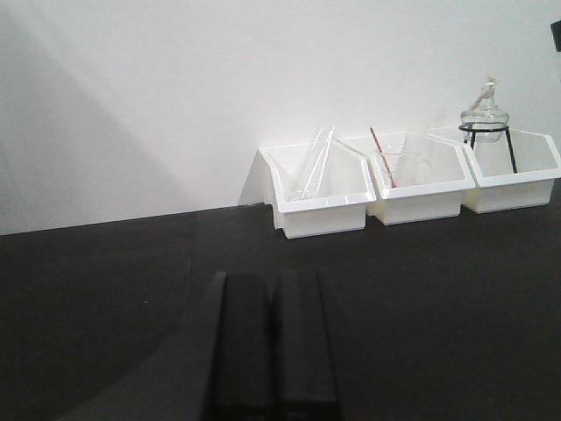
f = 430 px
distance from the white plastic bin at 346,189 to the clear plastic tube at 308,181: 0.108 m
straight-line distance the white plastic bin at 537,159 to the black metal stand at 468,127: 0.125 m
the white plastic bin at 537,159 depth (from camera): 0.741 m
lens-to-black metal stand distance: 0.756 m
